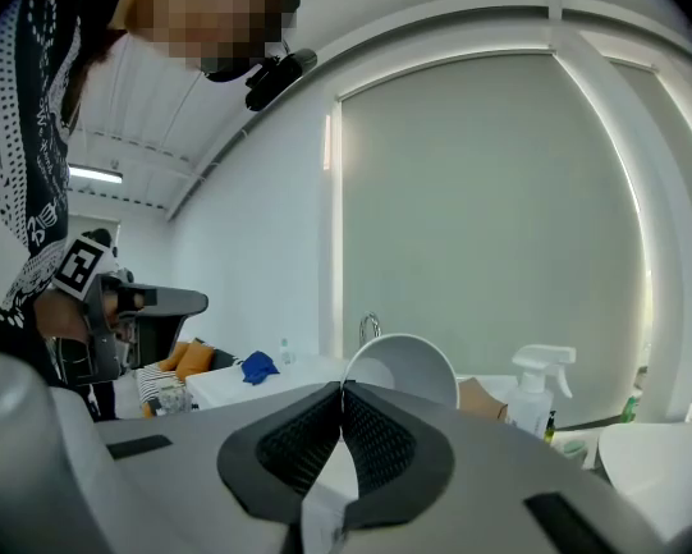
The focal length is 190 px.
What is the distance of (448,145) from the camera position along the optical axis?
0.795 metres

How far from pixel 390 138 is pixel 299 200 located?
24.93 inches

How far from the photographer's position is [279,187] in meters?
1.155

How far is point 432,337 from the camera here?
30.61 inches

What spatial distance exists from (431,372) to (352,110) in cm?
160.6

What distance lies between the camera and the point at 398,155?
928 millimetres

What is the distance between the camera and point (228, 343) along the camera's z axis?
1.332 metres

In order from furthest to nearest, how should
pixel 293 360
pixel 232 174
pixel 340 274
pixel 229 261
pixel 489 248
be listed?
1. pixel 232 174
2. pixel 229 261
3. pixel 340 274
4. pixel 293 360
5. pixel 489 248

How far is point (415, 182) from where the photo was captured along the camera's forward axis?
2.865 ft

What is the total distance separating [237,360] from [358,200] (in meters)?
1.340

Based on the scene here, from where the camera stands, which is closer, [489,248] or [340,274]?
[489,248]

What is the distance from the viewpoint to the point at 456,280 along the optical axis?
0.753 metres

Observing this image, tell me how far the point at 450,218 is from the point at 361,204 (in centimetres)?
47.4

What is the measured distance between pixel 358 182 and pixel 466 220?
61.5 centimetres

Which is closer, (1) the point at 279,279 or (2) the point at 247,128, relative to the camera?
(1) the point at 279,279

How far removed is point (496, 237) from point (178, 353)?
2599mm

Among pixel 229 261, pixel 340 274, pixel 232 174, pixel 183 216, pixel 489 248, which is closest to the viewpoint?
pixel 489 248

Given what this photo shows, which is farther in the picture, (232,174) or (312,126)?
(232,174)

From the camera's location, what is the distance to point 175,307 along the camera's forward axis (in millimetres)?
182

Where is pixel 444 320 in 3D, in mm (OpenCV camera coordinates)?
(426, 185, 761)

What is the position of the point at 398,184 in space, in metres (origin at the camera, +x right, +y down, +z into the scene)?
(0.269, -0.475, 0.919)

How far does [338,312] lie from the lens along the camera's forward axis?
1.009 m

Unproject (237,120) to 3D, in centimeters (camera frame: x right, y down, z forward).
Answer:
(-106.7, -156.2, 145.7)
